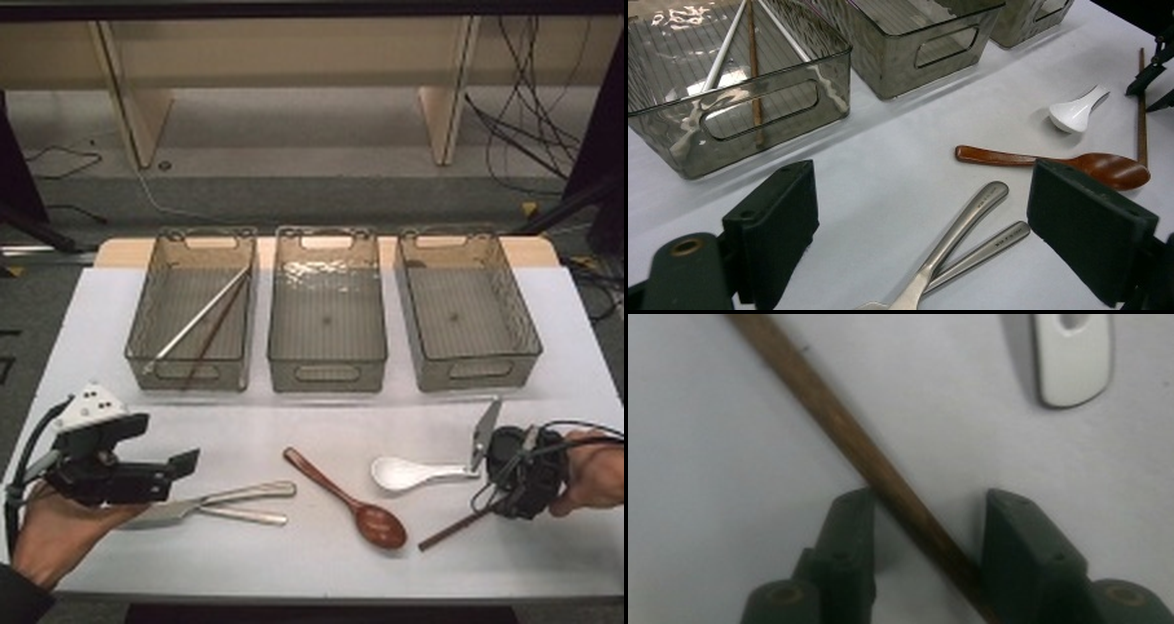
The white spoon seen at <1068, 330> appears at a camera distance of 91 mm.
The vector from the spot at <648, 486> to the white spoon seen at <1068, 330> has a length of 104 mm.
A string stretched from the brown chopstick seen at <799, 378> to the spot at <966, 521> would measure 53 mm.
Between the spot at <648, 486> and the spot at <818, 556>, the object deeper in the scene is the spot at <648, 486>.
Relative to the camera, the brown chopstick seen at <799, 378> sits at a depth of 101 mm.
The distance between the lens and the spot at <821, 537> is 75 mm.
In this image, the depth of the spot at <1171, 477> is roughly 108 mm.
